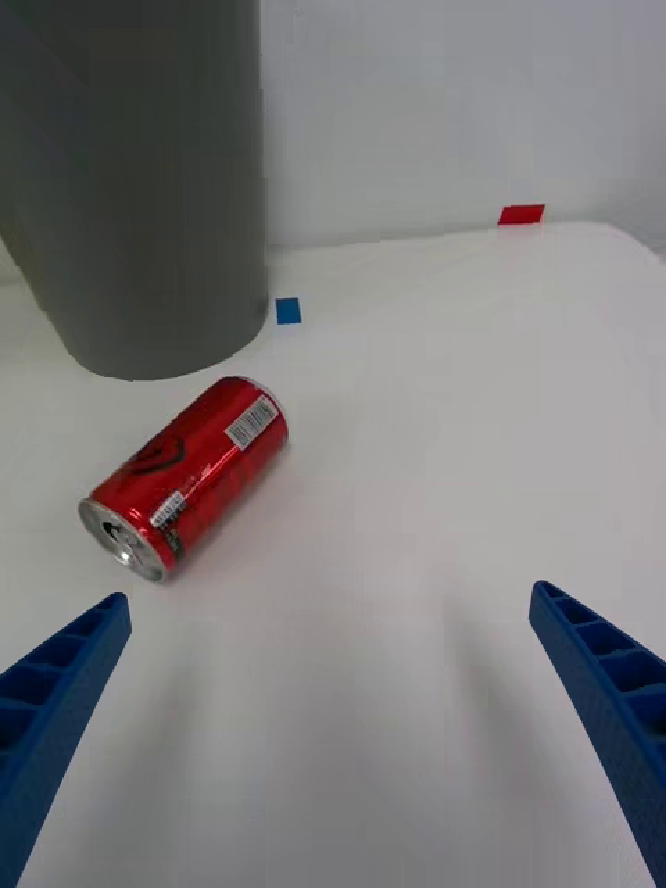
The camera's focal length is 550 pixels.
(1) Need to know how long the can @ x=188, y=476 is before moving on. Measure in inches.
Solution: It's 4.4 inches long.
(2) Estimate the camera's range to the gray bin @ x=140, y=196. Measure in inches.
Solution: That's 10.9 inches.
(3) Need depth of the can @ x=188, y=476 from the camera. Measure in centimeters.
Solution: 24.8 centimeters, roughly.
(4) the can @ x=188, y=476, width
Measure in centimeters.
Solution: My estimate is 4.9 centimeters.
